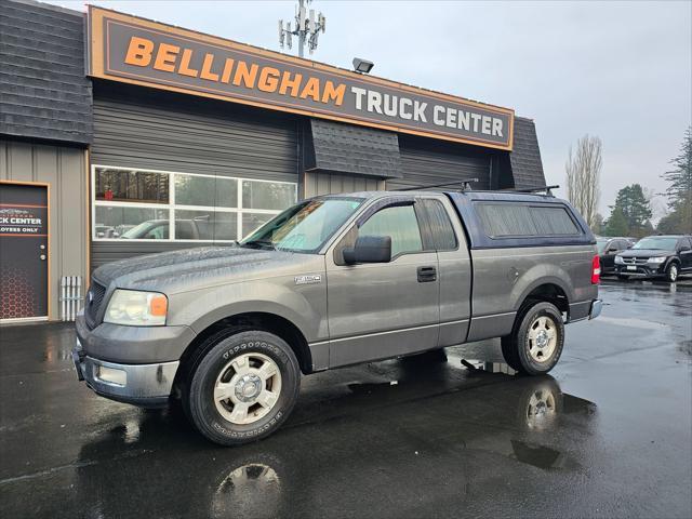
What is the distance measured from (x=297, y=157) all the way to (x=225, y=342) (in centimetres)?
893

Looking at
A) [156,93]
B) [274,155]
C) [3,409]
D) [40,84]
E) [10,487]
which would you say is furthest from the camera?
[274,155]

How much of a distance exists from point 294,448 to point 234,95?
8.40 meters

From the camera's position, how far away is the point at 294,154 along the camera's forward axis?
11945mm

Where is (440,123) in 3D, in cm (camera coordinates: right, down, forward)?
(260, -373, 1355)

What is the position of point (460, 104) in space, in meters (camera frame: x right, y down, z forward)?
(3.20, -4.36, 13.83)

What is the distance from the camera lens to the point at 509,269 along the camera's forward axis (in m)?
5.32

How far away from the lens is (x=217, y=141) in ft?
35.7

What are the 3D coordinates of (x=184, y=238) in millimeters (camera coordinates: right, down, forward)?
(-3472, -453, 10578)

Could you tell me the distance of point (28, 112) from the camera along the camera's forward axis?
8.23 metres

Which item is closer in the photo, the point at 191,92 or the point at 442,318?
the point at 442,318

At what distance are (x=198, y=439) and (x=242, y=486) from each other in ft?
2.80

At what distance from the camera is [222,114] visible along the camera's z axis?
10844mm

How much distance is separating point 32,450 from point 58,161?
6.72 meters

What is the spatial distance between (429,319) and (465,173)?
11737 millimetres

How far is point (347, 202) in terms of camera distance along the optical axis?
15.5 feet

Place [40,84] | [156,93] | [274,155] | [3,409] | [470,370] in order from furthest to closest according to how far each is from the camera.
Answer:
[274,155] → [156,93] → [40,84] → [470,370] → [3,409]

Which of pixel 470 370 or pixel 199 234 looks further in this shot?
pixel 199 234

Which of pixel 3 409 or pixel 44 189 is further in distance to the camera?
pixel 44 189

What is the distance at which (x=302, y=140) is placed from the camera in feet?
39.1

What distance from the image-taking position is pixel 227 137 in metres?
11.0

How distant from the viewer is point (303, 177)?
469 inches

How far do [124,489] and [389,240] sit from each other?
8.36 feet
